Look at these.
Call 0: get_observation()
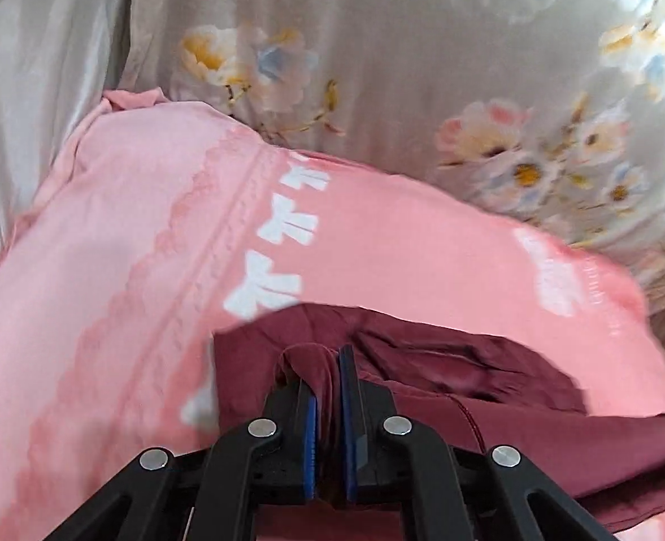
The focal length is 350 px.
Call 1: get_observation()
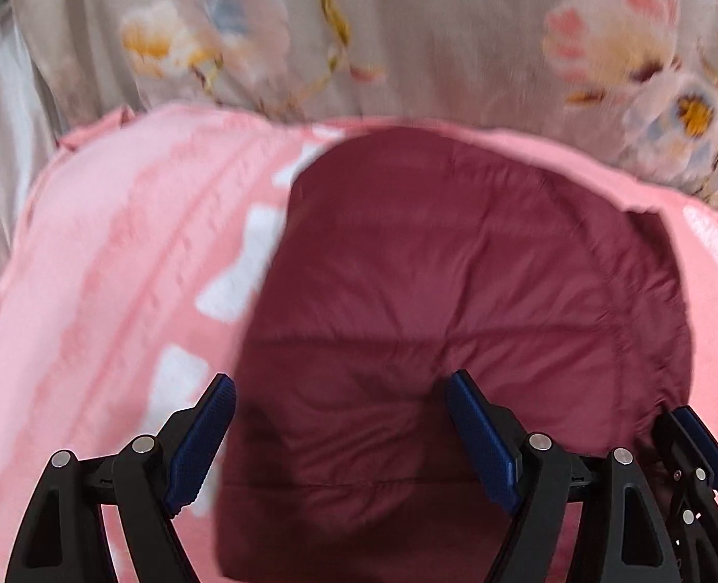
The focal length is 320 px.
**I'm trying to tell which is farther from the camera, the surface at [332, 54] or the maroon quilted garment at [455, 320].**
surface at [332, 54]

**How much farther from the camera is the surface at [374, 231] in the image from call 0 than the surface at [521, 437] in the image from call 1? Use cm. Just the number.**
54

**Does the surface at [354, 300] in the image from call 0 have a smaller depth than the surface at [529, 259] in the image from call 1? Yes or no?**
No.

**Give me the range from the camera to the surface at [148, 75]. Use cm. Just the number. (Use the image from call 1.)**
31

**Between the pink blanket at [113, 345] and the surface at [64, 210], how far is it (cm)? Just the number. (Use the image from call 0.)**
25

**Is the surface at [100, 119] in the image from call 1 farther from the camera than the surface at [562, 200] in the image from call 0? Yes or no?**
No.

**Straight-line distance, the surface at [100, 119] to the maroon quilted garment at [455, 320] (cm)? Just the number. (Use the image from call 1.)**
57

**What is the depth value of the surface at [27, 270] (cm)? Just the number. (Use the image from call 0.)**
32

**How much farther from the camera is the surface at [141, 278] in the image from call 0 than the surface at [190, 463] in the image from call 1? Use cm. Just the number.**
32

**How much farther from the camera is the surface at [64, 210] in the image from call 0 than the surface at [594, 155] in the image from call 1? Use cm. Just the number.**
8

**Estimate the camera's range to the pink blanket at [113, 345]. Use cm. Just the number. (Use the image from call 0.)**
31

